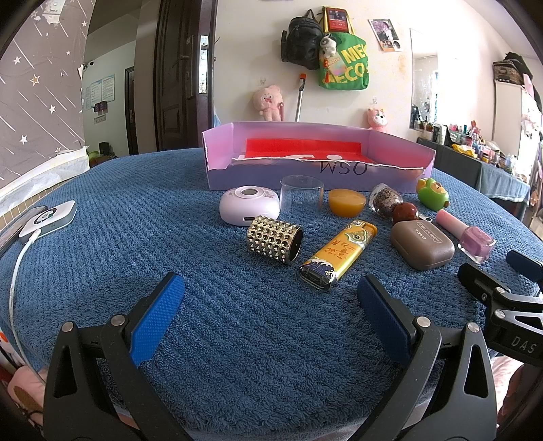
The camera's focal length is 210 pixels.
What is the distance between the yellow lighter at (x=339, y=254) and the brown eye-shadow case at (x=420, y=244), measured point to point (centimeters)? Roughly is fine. 6 cm
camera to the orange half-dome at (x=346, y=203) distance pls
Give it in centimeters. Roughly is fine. 18 cm
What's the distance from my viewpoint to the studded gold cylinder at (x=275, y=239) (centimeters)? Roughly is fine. 13 cm
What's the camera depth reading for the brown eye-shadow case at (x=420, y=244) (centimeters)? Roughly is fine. 12 cm
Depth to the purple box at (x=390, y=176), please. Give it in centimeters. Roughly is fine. 23 cm
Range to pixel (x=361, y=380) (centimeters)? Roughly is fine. 6 cm
